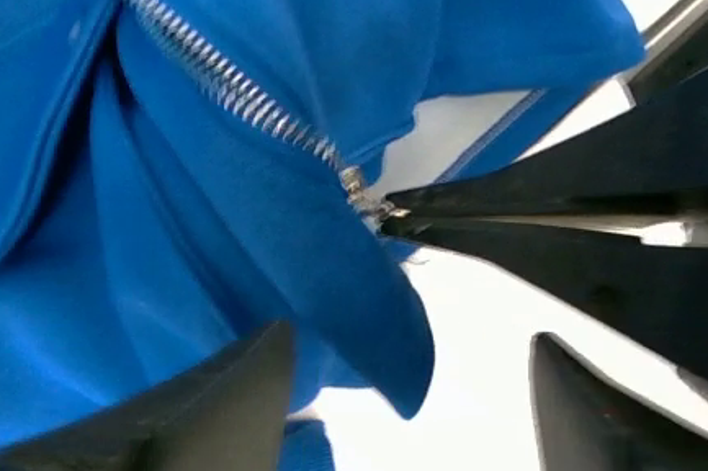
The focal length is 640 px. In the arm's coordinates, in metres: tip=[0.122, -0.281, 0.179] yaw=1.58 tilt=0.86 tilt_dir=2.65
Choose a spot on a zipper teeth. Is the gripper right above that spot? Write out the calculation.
Zipper teeth: pixel (231, 89)
Going straight down, the gripper lands at: (372, 321)
Error right in the picture ≈ -0.029 m
Error up in the picture ≈ 0.058 m
Picture right, in the arm's axes = (cos(yaw), sin(yaw)) = (cos(1.58), sin(1.58)) = (-0.009, 1.000)
Picture up, in the arm's axes = (-sin(yaw), cos(yaw)) = (-1.000, -0.009)
Move = error right × picture right + error up × picture up = -0.029 × (-0.009, 1.000) + 0.058 × (-1.000, -0.009) = (-0.058, -0.030) m
Goal = tip + move = (0.122, -0.281) + (-0.058, -0.030) = (0.064, -0.311) m
Distance to move = √((-0.058)² + (-0.030)²) = 0.065 m
Lined up (within 0.02 m)? 0.065 ≥ 0.02, so no
